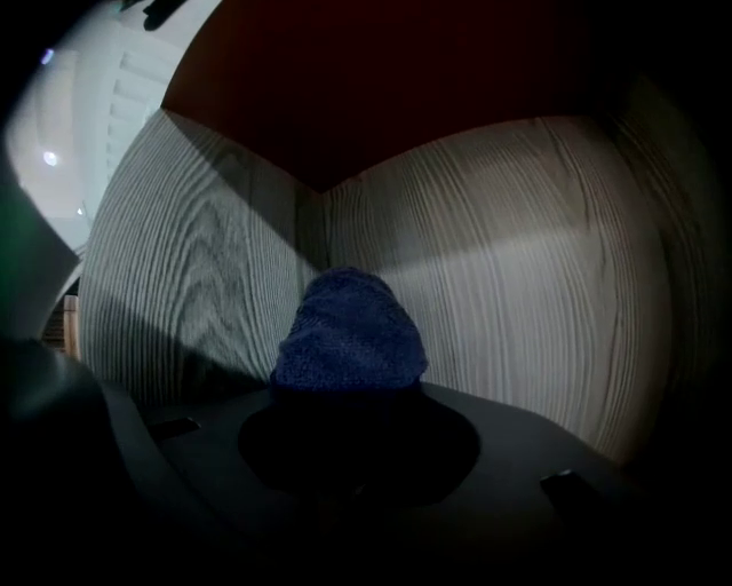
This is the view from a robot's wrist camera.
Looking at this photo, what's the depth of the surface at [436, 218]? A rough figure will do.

The surface at [436, 218] sits about 0.10 metres away.

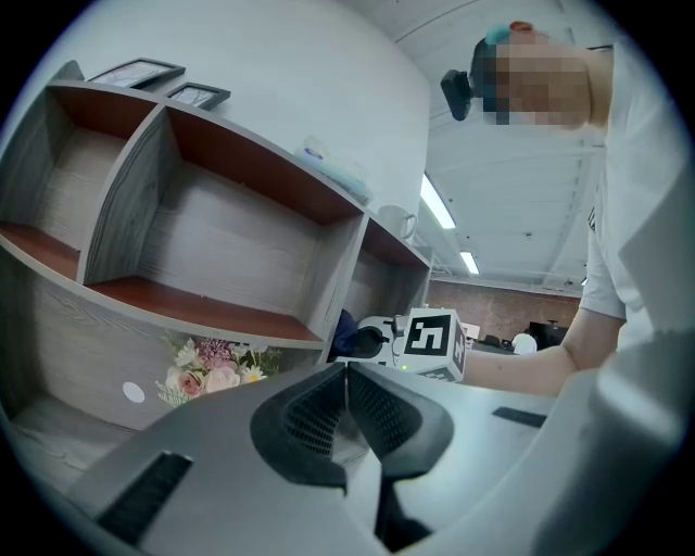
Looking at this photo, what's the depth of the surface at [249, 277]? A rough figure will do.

The surface at [249, 277] sits about 0.26 metres away.

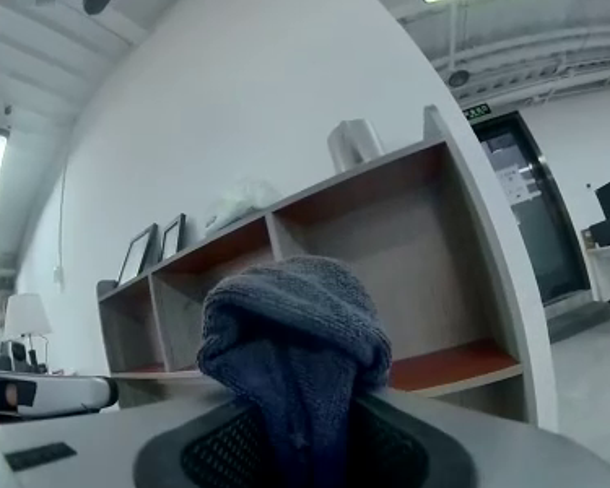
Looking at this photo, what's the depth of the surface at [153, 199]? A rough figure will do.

The surface at [153, 199] sits about 0.71 metres away.

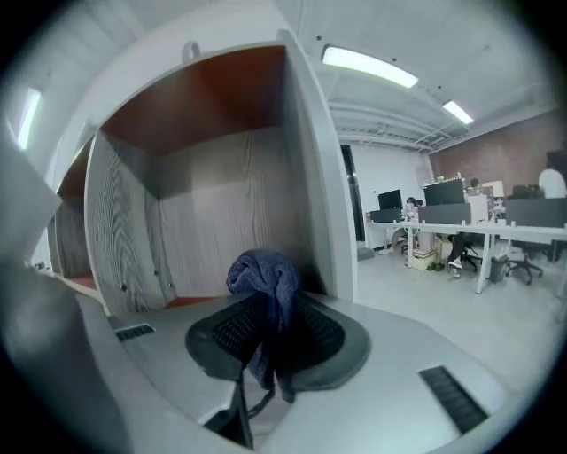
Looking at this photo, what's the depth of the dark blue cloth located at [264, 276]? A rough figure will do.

The dark blue cloth located at [264, 276] sits about 0.10 metres away.

